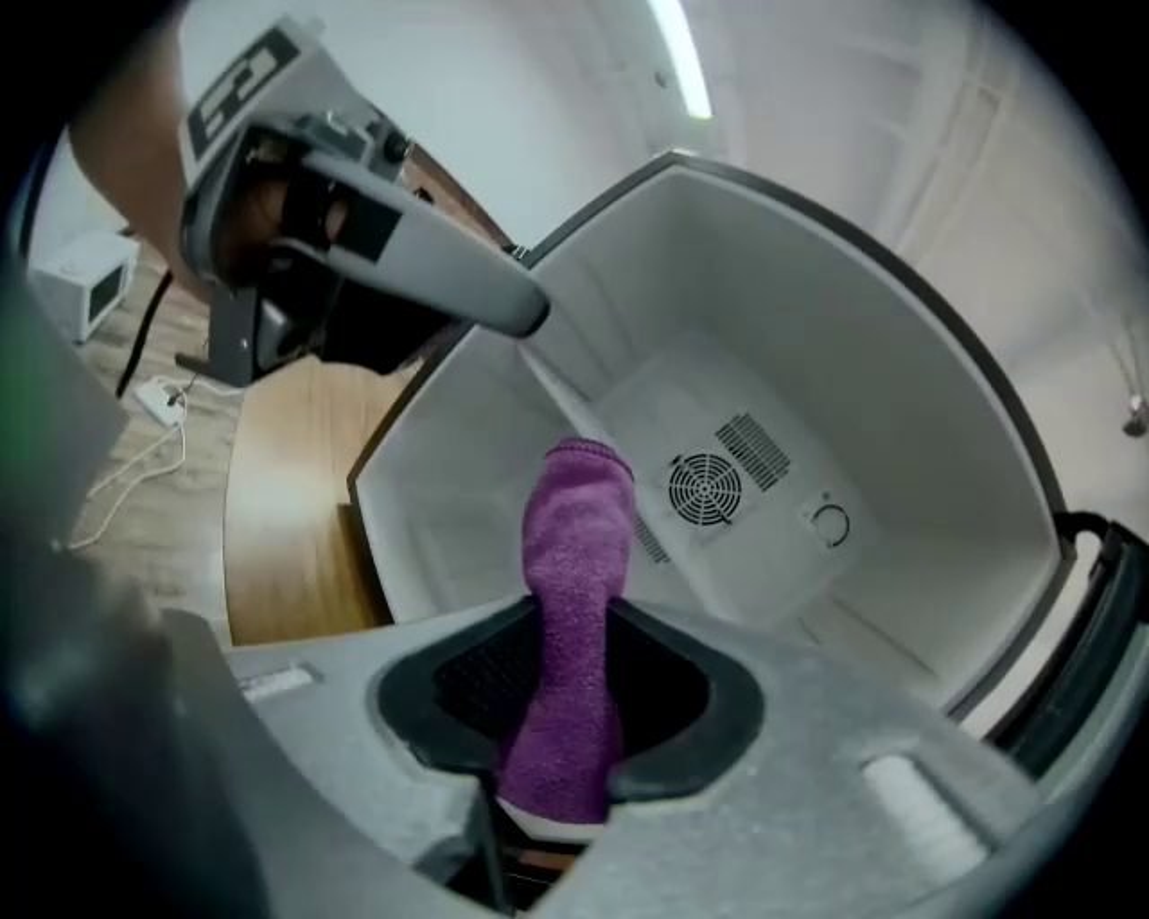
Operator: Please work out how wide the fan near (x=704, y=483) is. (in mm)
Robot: 83
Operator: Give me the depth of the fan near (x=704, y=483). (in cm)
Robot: 28
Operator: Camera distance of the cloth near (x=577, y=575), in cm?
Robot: 10
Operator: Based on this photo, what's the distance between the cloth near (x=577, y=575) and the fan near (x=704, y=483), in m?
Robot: 0.23
